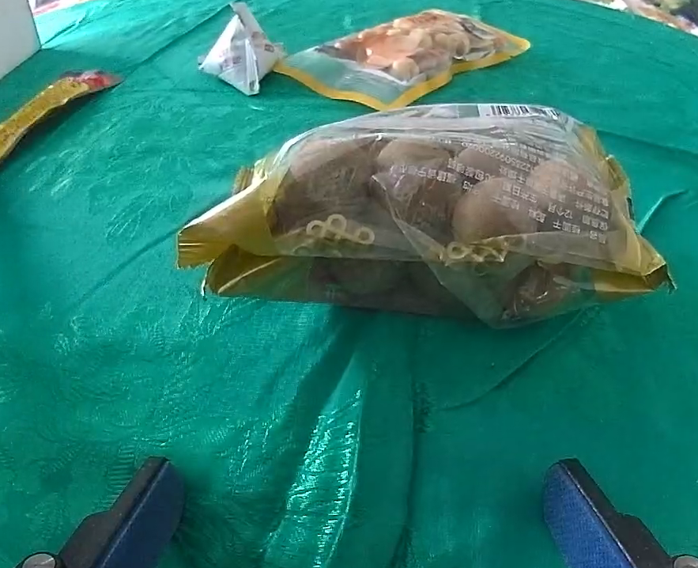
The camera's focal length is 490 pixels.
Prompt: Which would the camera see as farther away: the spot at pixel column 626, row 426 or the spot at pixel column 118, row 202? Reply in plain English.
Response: Checking the spot at pixel column 626, row 426 against the spot at pixel column 118, row 202, the farther from the camera turns out to be the spot at pixel column 118, row 202.

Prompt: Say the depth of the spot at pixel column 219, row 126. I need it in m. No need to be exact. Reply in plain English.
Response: From where the picture was taken, the spot at pixel column 219, row 126 is about 0.23 m away.

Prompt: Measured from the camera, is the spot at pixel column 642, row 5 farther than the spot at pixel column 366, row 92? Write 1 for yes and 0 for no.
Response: 1

